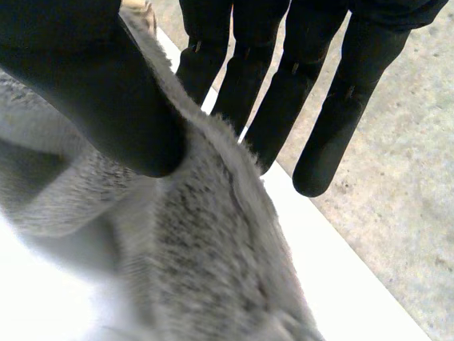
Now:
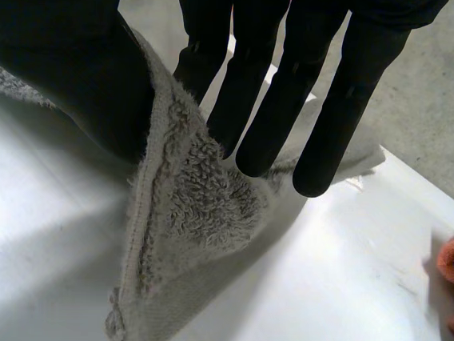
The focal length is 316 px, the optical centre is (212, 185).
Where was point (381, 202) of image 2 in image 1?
out of view
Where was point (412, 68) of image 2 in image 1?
[395, 202]
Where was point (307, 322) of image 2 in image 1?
out of view
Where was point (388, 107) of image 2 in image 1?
[371, 229]
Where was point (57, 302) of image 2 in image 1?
out of view
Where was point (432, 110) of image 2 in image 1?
[407, 242]
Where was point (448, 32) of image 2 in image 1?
[429, 183]
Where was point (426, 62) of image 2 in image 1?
[408, 201]
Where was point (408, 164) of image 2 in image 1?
[381, 282]
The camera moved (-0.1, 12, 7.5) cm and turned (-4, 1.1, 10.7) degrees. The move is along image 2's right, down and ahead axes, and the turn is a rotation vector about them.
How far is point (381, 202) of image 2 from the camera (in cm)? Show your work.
In image 1: out of view, so can't triangulate
Depth by eye ≈ 32.8 cm
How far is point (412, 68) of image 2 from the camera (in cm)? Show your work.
In image 1: (395, 202)
Lens distortion: small
Without the rotation = (395, 202) rotated by (4, -1.1, -10.7) degrees = (385, 147)
Shift in y = 147 - 68 = 79 px
Pixels from centre = 147 - 185 = -38 px
Depth = (focal length · move down - pixels from centre · move ahead) / shift = (316 · 12 - (-38) · 7.5) / 79 = (3792 - (-285)) / 79 = 4077 / 79 = 51.6 cm
